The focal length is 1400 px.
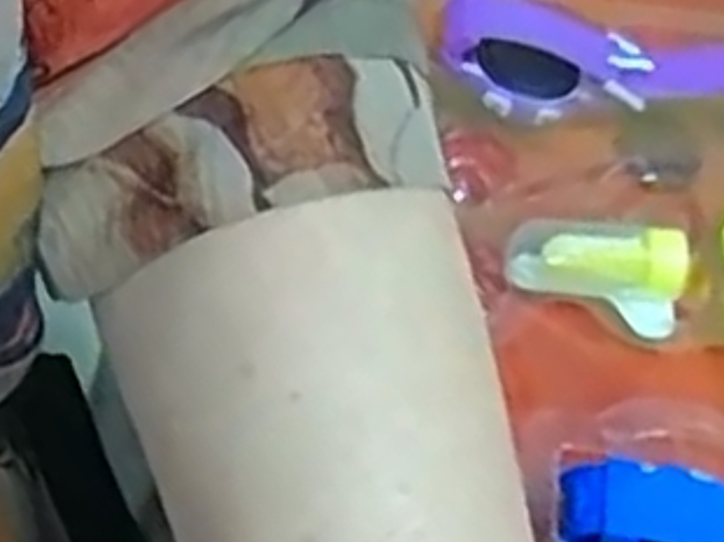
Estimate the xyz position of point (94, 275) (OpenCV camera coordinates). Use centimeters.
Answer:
(-5.6, 0.1, 28.9)

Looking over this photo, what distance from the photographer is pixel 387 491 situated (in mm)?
240

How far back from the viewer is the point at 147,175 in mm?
276

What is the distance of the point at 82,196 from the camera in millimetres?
285

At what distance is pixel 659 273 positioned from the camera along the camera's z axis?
389 millimetres

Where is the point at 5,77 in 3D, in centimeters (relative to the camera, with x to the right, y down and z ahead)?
(-6.3, -3.4, 24.4)

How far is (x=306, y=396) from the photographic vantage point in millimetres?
244

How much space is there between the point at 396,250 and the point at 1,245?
76 millimetres

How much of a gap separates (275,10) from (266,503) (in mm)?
93

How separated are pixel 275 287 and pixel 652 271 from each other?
0.17m

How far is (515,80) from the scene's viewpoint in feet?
1.36

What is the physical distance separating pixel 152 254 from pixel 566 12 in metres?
0.20

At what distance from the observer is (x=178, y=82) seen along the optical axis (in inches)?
10.39

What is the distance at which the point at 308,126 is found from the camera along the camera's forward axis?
0.863ft

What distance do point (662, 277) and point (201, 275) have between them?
168mm

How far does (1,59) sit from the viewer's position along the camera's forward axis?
0.792ft

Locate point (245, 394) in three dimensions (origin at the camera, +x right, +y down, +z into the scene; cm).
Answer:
(-2.1, 2.2, 25.0)
